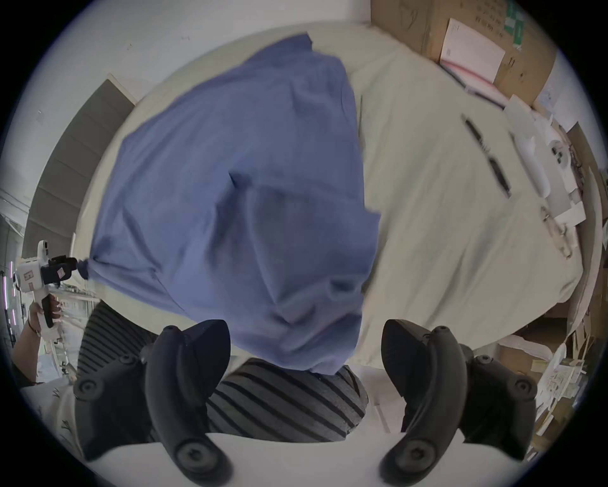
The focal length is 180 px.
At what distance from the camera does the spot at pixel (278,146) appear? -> I'd say 20.6 centimeters.
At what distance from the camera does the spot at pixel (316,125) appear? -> I'd say 20.9 centimeters.
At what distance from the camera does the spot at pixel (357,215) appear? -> I'd say 16.9 centimeters.
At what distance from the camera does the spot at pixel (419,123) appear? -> I'd say 16.5 centimeters.
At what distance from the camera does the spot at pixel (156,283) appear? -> I'd say 20.8 centimeters.
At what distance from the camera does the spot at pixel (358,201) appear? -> I'd say 17.3 centimeters.
